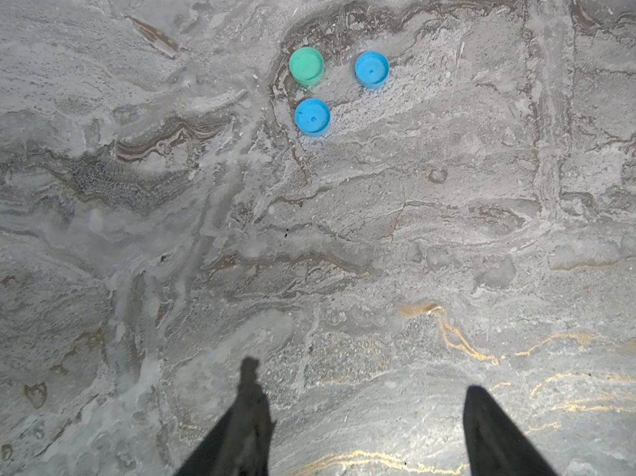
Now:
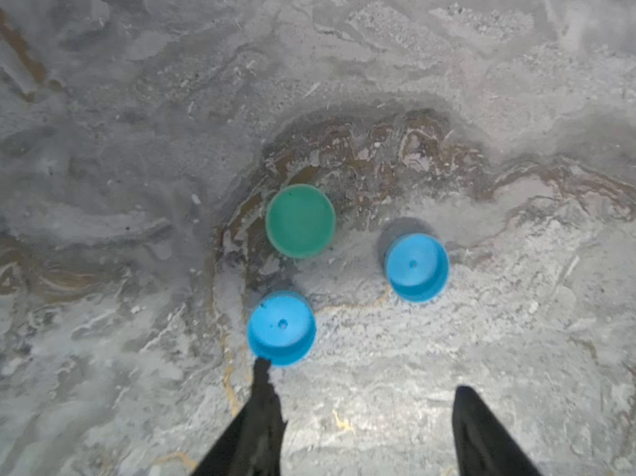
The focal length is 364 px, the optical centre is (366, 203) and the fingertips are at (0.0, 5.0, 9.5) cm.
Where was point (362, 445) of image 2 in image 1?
[376, 171]
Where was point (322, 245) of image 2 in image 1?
[321, 76]
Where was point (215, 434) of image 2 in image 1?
[297, 184]
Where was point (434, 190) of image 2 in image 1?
[370, 35]
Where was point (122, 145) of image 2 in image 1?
[216, 64]
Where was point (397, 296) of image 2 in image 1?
[368, 90]
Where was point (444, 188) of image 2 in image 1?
[375, 33]
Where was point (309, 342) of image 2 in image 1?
[329, 124]
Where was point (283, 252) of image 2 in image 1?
[302, 84]
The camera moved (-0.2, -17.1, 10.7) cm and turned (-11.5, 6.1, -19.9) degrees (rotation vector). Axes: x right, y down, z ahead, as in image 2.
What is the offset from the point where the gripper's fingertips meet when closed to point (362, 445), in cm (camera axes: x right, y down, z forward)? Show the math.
Same point in image 1: (376, 171)
Lens distortion: small
Without the rotation = (376, 171) rotated by (11.5, -6.1, 19.9) degrees = (361, 95)
Parallax in y = 95 - 445 = -350 px
Pixels from centre = 95 - 203 = -108 px
Depth = (focal length × move down - pixels from centre × move ahead) / parallax = (364 × (-17.1) - (-108) × 10.7) / (-350) = (-6224.4 - (-1155.6)) / (-350) = -5068.8 / (-350) = 14.5 cm
Right of the camera ≈ -0.2 cm
Down from the camera ≈ 9.1 cm
From the fingertips = (right, down, depth) - fingertips = (-0.2, 9.1, 14.5) - (0.0, 5.0, 9.5) = (-0.2, 4.1, 5.0) cm
Is that point where the fingertips would close? no
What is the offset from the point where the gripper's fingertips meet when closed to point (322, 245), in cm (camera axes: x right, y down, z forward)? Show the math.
Same point in image 1: (321, 76)
Lens distortion: small, but non-square pixels can throw off triangulation
Depth ≈ 14.3 cm
Right of the camera = (x - centre x) × depth / focal length = (322 - 366) × 14.3 / 364 = -1.7 cm
Down from the camera = (y - centre y) × depth / focal length = (245 - 203) × 14.3 / 364 = 1.7 cm
From the fingertips = (right, down, depth) - fingertips = (-1.7, 1.7, 14.3) - (0.0, 5.0, 9.5) = (-1.7, -3.3, 4.8) cm
Is that point where the fingertips would close? no
